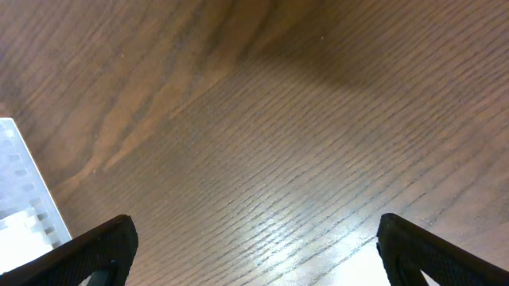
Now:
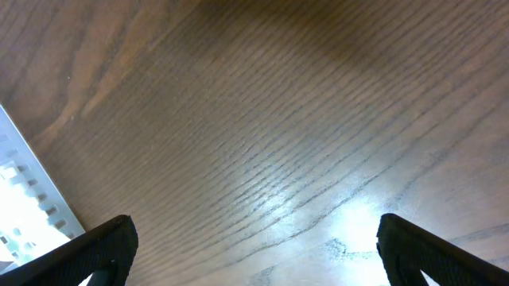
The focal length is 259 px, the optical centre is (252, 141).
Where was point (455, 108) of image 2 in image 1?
[439, 179]
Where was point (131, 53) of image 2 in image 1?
[154, 119]
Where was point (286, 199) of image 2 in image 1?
[289, 256]
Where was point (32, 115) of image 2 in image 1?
[57, 166]
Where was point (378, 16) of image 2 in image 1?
[369, 100]
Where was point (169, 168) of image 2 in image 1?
[180, 222]
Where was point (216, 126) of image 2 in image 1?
[226, 185]
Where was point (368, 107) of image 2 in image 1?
[363, 175]
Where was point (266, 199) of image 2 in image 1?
[269, 254]
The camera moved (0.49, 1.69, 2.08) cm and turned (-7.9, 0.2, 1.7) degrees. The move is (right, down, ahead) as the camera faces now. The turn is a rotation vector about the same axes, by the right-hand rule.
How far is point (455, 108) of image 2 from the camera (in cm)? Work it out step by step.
Same point in image 1: (439, 179)
Lens distortion: small
Without the rotation = (439, 179) rotated by (7.9, -0.2, -1.7) degrees = (436, 138)
Shift in y = 138 - 108 = 30 px
Pixels from centre = 138 - 141 = -3 px
Depth = (focal length * move down - pixels from centre * move ahead) / shift = (259 * 1.69 - (-3) * 2.08) / 30 = (437.71 - (-6.24)) / 30 = 443.95 / 30 = 14.8 cm
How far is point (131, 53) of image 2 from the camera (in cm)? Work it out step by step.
Same point in image 1: (154, 119)
Lens distortion: small
Without the rotation = (154, 119) rotated by (7.9, -0.2, -1.7) degrees = (150, 85)
Shift in y = 85 - 53 = 32 px
Pixels from centre = 85 - 141 = -56 px
Depth = (focal length * move down - pixels from centre * move ahead) / shift = (259 * 1.69 - (-56) * 2.08) / 32 = (437.71 - (-116.48)) / 32 = 554.19 / 32 = 17.3 cm
